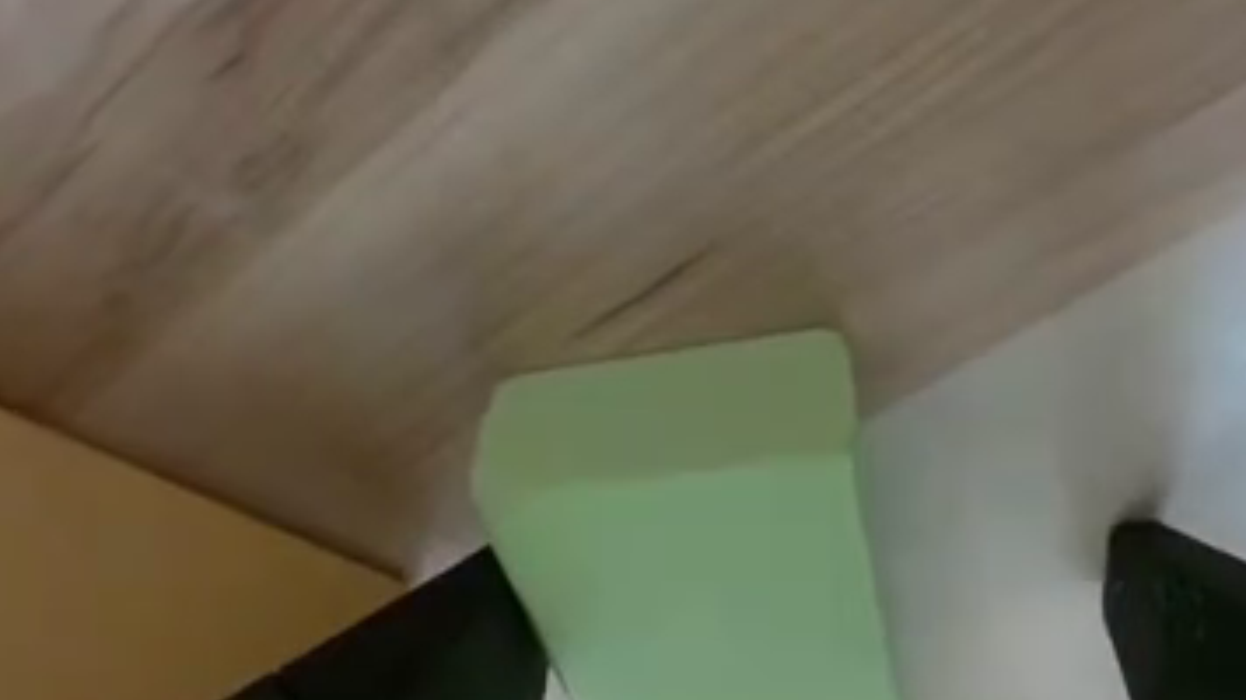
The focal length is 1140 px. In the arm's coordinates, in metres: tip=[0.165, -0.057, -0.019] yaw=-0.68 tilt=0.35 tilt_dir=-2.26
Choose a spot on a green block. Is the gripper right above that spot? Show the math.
Green block: at (663, 474)
Going straight down, the gripper lands at: (830, 581)
Gap right in the picture: about -0.014 m
Gap up in the picture: about 0.029 m
Picture right, in the arm's axes = (cos(yaw), sin(yaw)) = (cos(-0.68), sin(-0.68)) = (0.778, -0.629)
Picture up, in the arm's axes = (-sin(yaw), cos(yaw)) = (0.629, 0.778)
Move = gap right * picture right + gap up * picture up = -0.014 * (0.778, -0.629) + 0.029 * (0.629, 0.778) = (0.007, 0.031) m
Goal = tip + move = (0.165, -0.057) + (0.007, 0.031) = (0.172, -0.026) m
Length of the move = sqrt(0.007^2 + 0.031^2) = 0.032 m
Lined up (within 0.02 m)? 0.032 >= 0.02, so no
